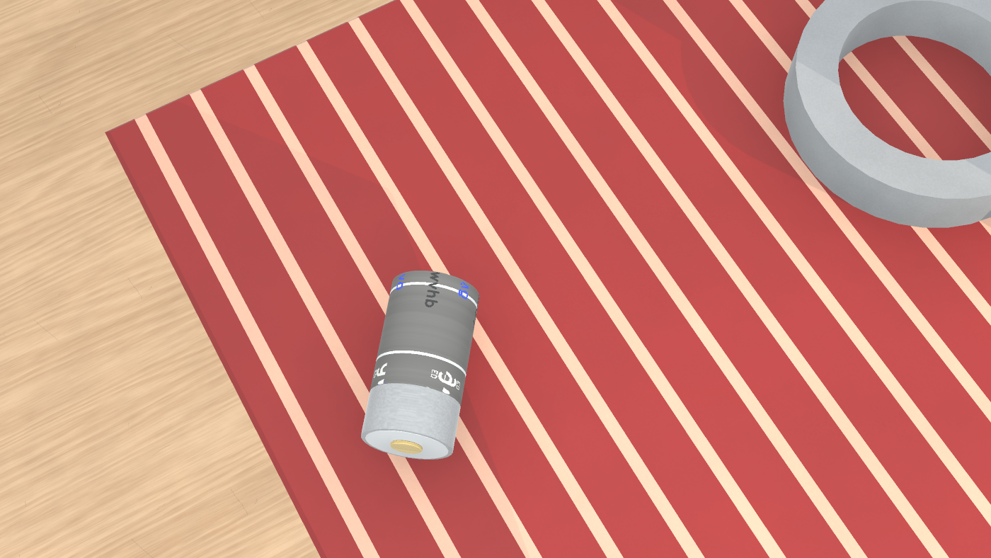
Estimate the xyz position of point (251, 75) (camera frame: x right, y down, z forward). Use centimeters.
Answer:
(-10.3, -8.6, 51.9)

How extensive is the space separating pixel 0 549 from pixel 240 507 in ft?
0.734

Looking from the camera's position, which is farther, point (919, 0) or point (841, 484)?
point (919, 0)

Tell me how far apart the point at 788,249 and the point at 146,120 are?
268mm

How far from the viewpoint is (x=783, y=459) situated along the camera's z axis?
1.464ft

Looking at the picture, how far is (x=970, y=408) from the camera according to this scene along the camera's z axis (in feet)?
1.490

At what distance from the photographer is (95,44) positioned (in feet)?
4.531

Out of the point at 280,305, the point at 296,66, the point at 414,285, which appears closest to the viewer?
the point at 414,285

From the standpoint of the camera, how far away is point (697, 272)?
47.8cm

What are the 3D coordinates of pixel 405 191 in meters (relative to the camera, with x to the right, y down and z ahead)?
(-0.036, -0.035, 0.494)

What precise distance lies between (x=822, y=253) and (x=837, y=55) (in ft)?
0.265

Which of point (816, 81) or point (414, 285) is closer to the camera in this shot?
point (414, 285)

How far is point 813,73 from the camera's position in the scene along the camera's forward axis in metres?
0.488

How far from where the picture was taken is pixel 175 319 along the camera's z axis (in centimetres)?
123.8

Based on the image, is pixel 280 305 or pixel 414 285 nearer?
pixel 414 285

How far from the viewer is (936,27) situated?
517 millimetres

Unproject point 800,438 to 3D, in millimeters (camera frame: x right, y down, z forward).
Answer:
(112, 59, 449)

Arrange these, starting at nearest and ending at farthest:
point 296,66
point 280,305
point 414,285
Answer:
point 414,285 < point 280,305 < point 296,66

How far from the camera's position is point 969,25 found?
1.665 feet

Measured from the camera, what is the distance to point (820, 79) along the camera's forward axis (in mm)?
487

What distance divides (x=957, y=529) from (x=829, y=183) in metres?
0.142

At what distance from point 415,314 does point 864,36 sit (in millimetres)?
231

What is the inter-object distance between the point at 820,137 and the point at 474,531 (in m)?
0.202
